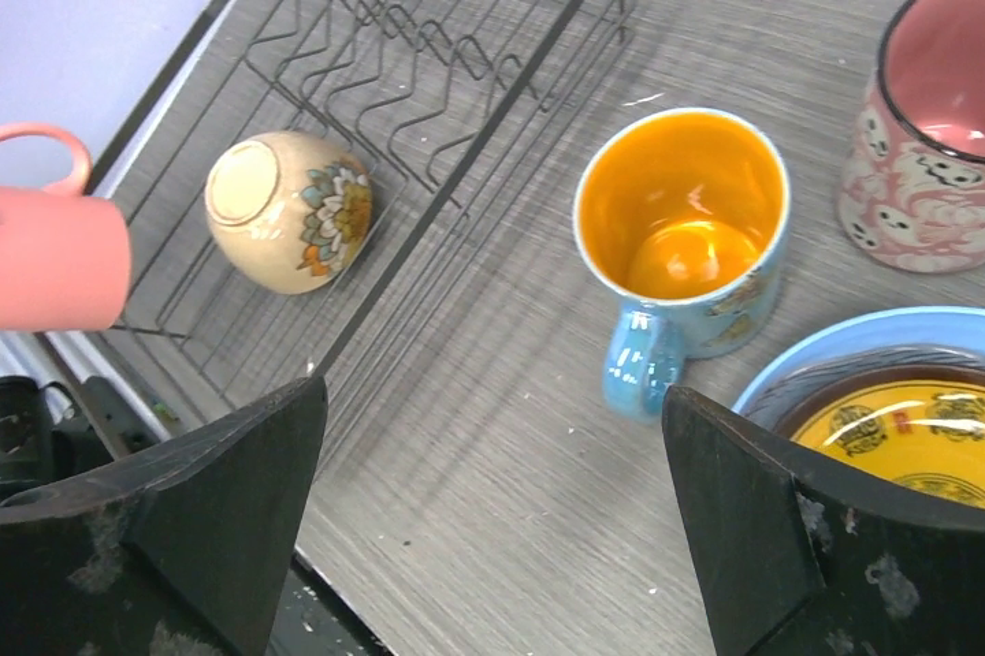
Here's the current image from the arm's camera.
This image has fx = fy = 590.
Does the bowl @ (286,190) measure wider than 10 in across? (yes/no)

No.

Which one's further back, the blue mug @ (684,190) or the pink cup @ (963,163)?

The blue mug.

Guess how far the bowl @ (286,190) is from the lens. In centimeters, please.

36.5 cm.

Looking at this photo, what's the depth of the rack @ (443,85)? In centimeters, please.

44.2 cm.

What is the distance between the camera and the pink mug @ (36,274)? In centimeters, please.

30.7 cm.

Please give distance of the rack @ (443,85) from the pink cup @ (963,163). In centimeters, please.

34.1 cm.

